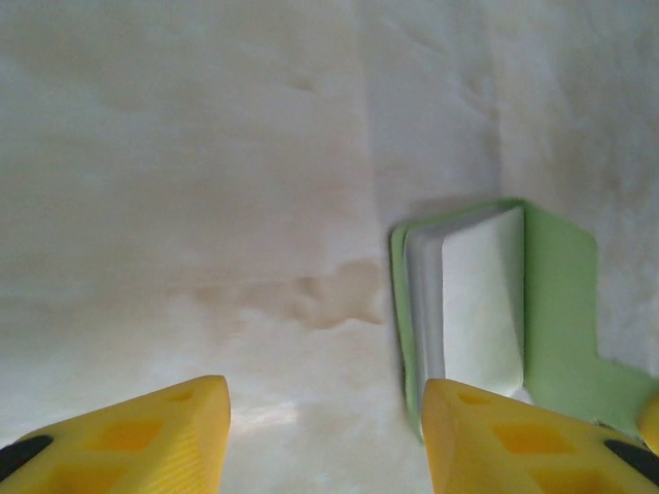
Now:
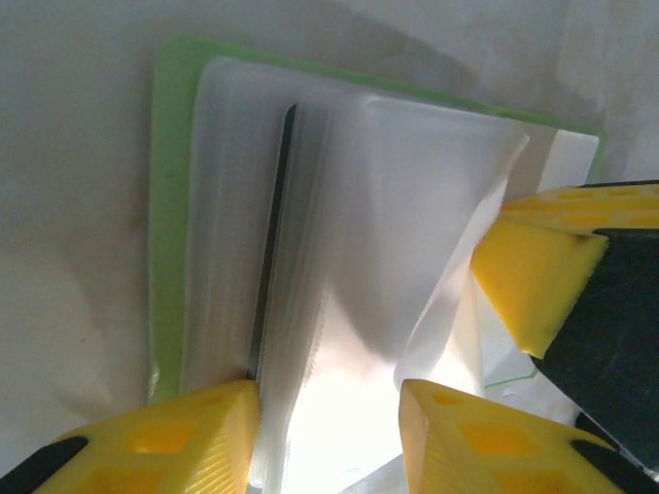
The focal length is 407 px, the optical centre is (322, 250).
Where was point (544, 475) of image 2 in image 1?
on the gripper
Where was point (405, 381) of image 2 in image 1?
on the gripper
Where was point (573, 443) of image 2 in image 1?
on the gripper
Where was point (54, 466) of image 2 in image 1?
on the gripper
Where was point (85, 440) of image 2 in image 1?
on the gripper
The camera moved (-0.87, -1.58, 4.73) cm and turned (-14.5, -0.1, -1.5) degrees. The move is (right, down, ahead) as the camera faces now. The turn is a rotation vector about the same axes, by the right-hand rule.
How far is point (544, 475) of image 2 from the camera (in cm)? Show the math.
Same point in image 1: it moves with the camera, so can't triangulate
Estimated depth ≈ 5.8 cm
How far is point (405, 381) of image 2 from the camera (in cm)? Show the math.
Same point in image 1: it moves with the camera, so can't triangulate
Estimated depth ≈ 8.8 cm
